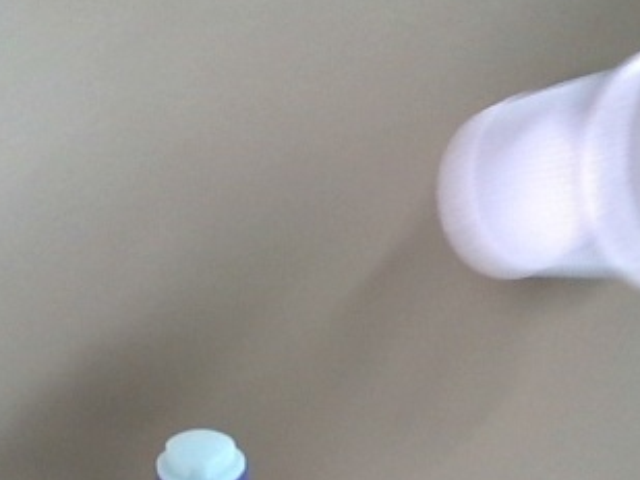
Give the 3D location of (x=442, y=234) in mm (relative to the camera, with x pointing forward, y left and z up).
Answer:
(367, -54, 1)

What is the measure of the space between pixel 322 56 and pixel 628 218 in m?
0.14

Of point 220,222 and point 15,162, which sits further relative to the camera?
point 220,222

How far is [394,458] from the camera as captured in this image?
356 millimetres

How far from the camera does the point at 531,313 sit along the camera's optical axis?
1.272ft

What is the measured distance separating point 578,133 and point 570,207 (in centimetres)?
2.9

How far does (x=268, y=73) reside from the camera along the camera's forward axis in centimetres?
33.3

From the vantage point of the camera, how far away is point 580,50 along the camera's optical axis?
0.40 m

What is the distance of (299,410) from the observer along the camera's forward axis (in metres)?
0.34

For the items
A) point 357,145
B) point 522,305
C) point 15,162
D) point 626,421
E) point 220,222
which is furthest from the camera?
point 626,421

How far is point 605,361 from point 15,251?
0.29 m

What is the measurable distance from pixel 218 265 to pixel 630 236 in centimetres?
15.7

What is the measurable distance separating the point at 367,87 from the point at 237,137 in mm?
63

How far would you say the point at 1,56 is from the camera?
0.29 metres

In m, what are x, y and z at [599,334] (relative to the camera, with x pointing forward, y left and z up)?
(0.405, -0.137, -0.047)

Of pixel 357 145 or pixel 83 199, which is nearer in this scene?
pixel 83 199

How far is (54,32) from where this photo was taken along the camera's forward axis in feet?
0.98

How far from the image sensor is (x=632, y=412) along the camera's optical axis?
41.4cm

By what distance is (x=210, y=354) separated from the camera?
32.1 cm

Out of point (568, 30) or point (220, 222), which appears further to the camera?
point (568, 30)

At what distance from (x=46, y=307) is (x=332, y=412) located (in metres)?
0.13

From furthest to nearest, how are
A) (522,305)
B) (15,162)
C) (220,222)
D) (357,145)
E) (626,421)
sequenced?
(626,421) > (522,305) > (357,145) > (220,222) > (15,162)

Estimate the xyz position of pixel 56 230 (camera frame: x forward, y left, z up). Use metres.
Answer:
(0.296, 0.099, 0.003)
